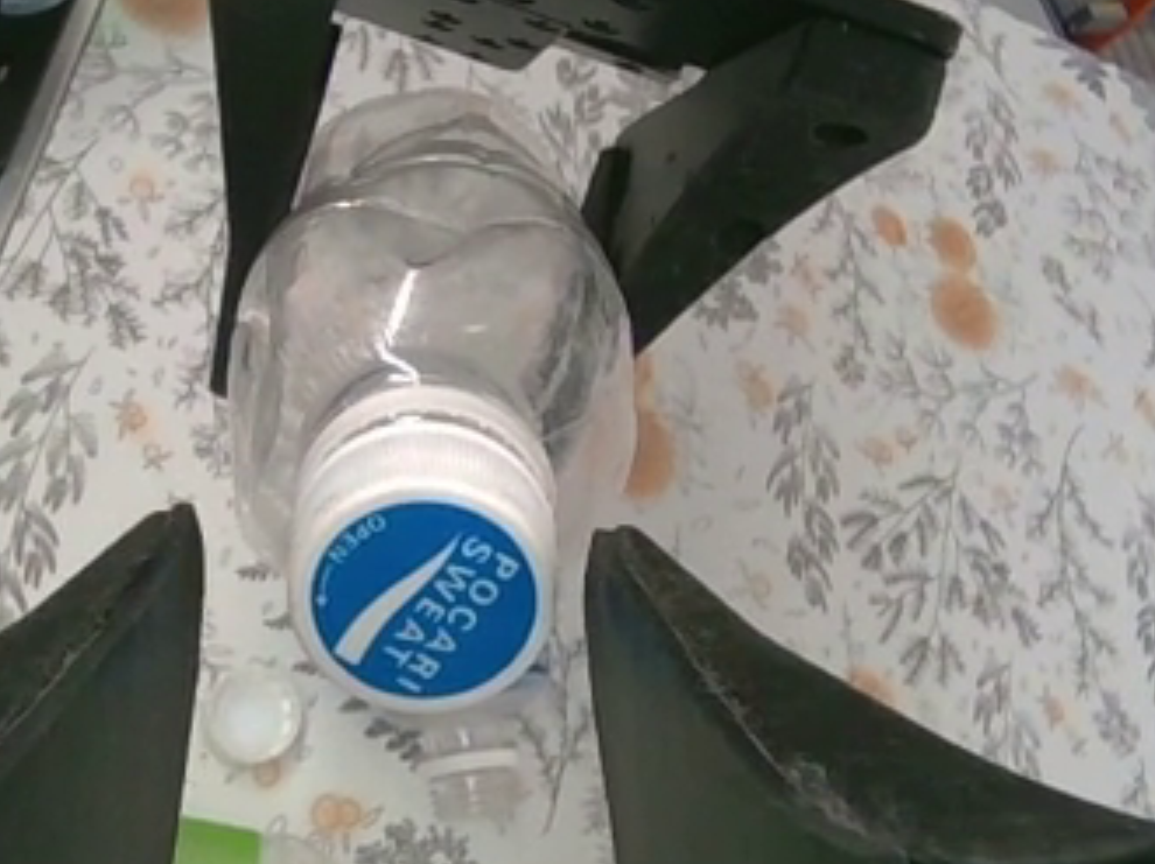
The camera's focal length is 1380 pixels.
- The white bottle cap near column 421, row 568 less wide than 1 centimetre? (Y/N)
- N
